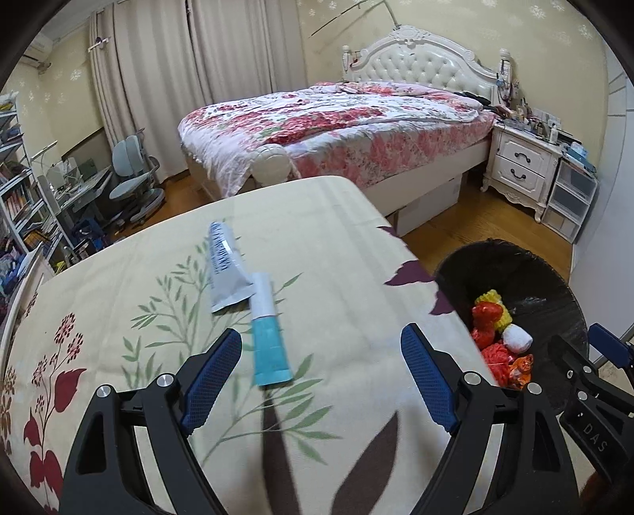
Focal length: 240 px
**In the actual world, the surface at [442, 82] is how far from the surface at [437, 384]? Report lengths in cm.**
Roughly 238 cm in a straight line.

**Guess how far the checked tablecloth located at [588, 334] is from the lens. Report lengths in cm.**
I can't find the checked tablecloth in this picture.

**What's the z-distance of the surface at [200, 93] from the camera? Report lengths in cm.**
192 cm.

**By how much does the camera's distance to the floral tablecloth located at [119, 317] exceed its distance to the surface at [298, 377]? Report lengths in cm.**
Around 5 cm, I think.

